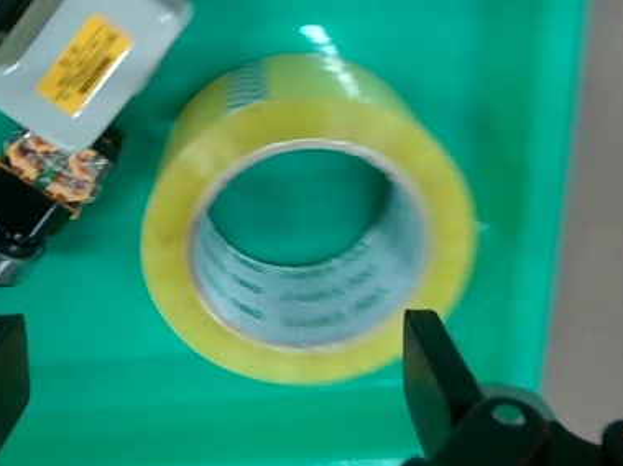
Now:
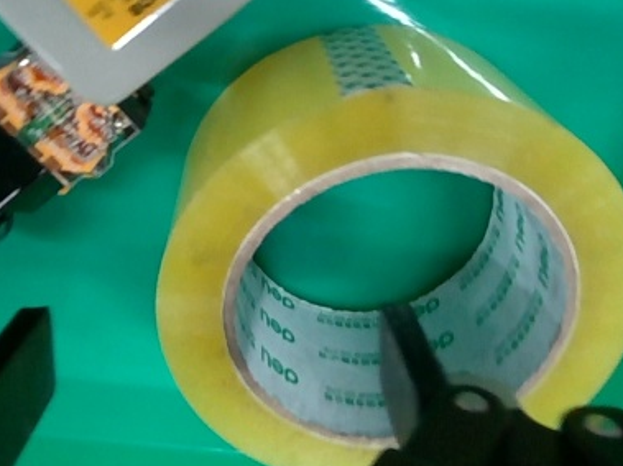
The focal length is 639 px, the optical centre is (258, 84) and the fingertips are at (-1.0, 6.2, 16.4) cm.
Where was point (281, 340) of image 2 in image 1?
[250, 293]
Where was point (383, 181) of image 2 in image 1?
[287, 164]
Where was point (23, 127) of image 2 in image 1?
[36, 177]
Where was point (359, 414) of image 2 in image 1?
[309, 331]
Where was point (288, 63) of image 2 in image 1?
[205, 96]
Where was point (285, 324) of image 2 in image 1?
[253, 282]
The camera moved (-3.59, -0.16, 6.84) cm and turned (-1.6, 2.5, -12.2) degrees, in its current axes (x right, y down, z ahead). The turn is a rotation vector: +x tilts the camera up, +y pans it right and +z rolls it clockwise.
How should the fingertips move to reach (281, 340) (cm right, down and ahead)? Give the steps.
Same point in image 1: (250, 293)
Lens distortion: small
With the camera's turn undone = (250, 293) rotated by (1.6, -2.5, 12.2) degrees = (181, 265)
Shift in x = 181 - 281 = -100 px
Pixels from centre = 181 - 258 = -77 px
Depth = (focal length × move right - pixels from centre × move ahead) / shift = (639 × (-3.59) - (-77) × 6.84) / (-100) = (-2294.01 - (-526.68)) / (-100) = -1767.33 / (-100) = 17.7 cm
Right of the camera = (x - centre x) × depth / focal length = (281 - 258) × 17.7 / 639 = 0.6 cm
Down from the camera = (y - centre y) × depth / focal length = (340 - 84) × 17.7 / 639 = 7.1 cm
From the fingertips = (right, down, depth) - fingertips = (0.6, 7.1, 17.7) - (-1.0, 6.2, 16.4) = (1.6, 0.9, 1.3) cm
Is that point where the fingertips would close? maybe
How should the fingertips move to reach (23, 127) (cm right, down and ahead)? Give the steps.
Same point in image 1: (36, 177)
Lens distortion: small
With the camera's turn undone = (36, 177) rotated by (1.6, -2.5, 12.2) degrees = (-8, 108)
Shift in x = -8 - 23 = -31 px
Pixels from centre = -8 - 258 = -266 px
Depth = (focal length × move right - pixels from centre × move ahead) / shift = (639 × (-3.59) - (-266) × 6.84) / (-31) = (-2294.01 - (-1819.44)) / (-31) = -474.57 / (-31) = 15.3 cm
Right of the camera = (x - centre x) × depth / focal length = (23 - 258) × 15.3 / 639 = -5.6 cm
Down from the camera = (y - centre y) × depth / focal length = (127 - 84) × 15.3 / 639 = 1.0 cm
From the fingertips = (right, down, depth) - fingertips = (-5.6, 1.0, 15.3) - (-1.0, 6.2, 16.4) = (-4.6, -5.2, -1.1) cm
Is that point where the fingertips would close? no
